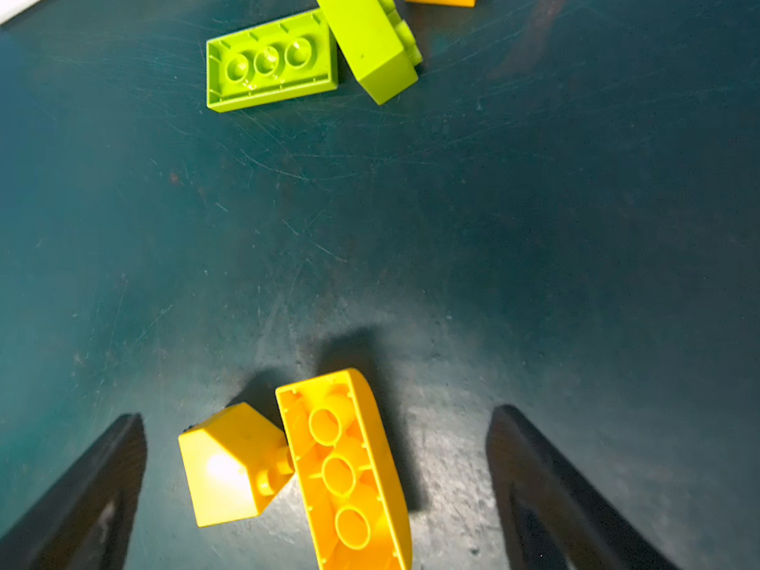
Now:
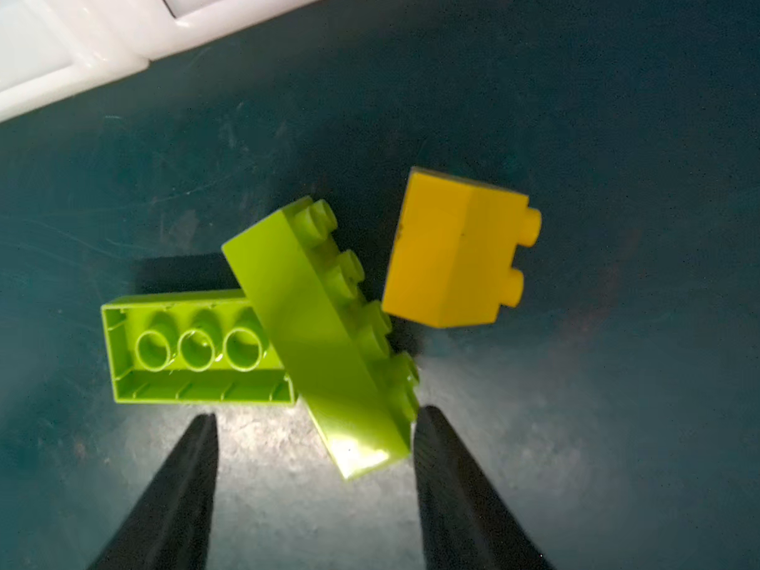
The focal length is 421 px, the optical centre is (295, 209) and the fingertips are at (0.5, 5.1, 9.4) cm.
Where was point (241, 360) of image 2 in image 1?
[296, 61]
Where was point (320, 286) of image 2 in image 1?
out of view
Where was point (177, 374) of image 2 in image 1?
[251, 82]
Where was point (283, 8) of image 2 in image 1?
out of view
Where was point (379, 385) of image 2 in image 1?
[390, 20]
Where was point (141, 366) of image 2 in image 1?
[227, 80]
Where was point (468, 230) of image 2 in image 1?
out of view
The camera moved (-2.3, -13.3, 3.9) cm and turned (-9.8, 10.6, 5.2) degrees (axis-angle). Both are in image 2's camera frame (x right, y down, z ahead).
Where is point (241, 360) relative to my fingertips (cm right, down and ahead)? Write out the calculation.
Same point in image 1: (296, 61)
Lens distortion: small
With the camera's turn undone = (296, 61) rotated by (9.8, -10.6, -5.2) degrees = (196, -26)
Parallax in y = -26 − 360 = -386 px
Pixels from centre = -26 − 209 = -235 px
Depth = (focal length × move down − pixels from centre × move ahead) ÷ parallax = (421 × (-13.3) − (-235) × 3.9) ÷ (-386) = (-5599.3 − (-916.5)) ÷ (-386) = -4682.8 ÷ (-386) = 12.1 cm
Right of the camera ≈ -1.6 cm
Down from the camera ≈ 4.0 cm
Offset = (right, down, depth) − fingertips = (-1.6, 4.0, 12.1) − (0.5, 5.1, 9.4) = (-2.1, -1.1, 2.7) cm
Between the fingers? no
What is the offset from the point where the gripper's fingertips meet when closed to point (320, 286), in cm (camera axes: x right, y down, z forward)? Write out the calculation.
Same point in image 1: out of view, so can't triangulate
Depth by eye ≈ 10.1 cm
Right of the camera = (x − centre x) × depth ÷ focal length = (320 − 295) × 10.1 ÷ 421 = 0.6 cm
Down from the camera = (y − centre y) × depth ÷ focal length = (286 − 209) × 10.1 ÷ 421 = 1.8 cm
Offset = (right, down, depth) − fingertips = (0.6, 1.8, 10.1) − (0.5, 5.1, 9.4) = (0.1, -3.3, 0.7) cm
Between the fingers? no
